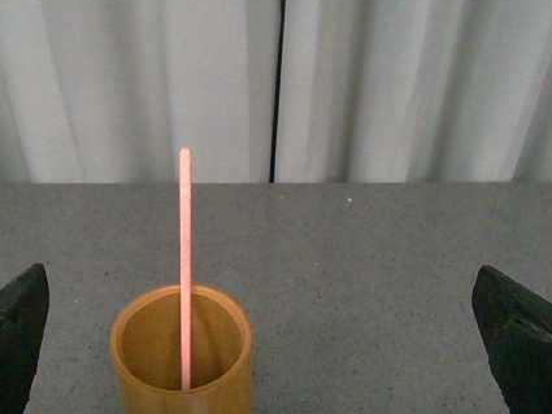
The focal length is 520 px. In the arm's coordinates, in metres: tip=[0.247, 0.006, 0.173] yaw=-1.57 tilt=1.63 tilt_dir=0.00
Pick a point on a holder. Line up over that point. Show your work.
Holder: pixel (182, 402)
Going straight down, the gripper lands: below the image
Offset right in the image ≈ -0.026 m
Offset up in the image ≈ 0.096 m
Image right, in the arm's axes = (cos(yaw), sin(yaw)) = (cos(-1.57), sin(-1.57)) = (0.001, -1.000)
Image up, in the arm's axes = (-sin(yaw), cos(yaw)) = (1.000, 0.001)
Move = offset right × image right + offset up × image up = -0.026 × (0.001, -1.000) + 0.096 × (1.000, 0.001) = (0.096, 0.026) m
Goal = tip + move = (0.247, 0.006) + (0.096, 0.026) = (0.343, 0.032) m
Distance to move = √(0.096² + 0.026²) = 0.099 m
Lined up before moving (within 0.02 m)? 0.099 ≥ 0.02, so no
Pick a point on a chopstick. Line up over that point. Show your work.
Chopstick: pixel (185, 248)
Going straight down, the gripper lands: below the image
Offset right in the image ≈ -0.026 m
Offset up in the image ≈ 0.177 m
Image right, in the arm's axes = (cos(yaw), sin(yaw)) = (cos(-1.57), sin(-1.57)) = (0.001, -1.000)
Image up, in the arm's axes = (-sin(yaw), cos(yaw)) = (1.000, 0.001)
Move = offset right × image right + offset up × image up = -0.026 × (0.001, -1.000) + 0.177 × (1.000, 0.001) = (0.177, 0.026) m
Goal = tip + move = (0.247, 0.006) + (0.177, 0.026) = (0.424, 0.032) m
Distance to move = √(0.177² + 0.026²) = 0.179 m
Lined up before moving (within 0.02 m)? 0.179 ≥ 0.02, so no
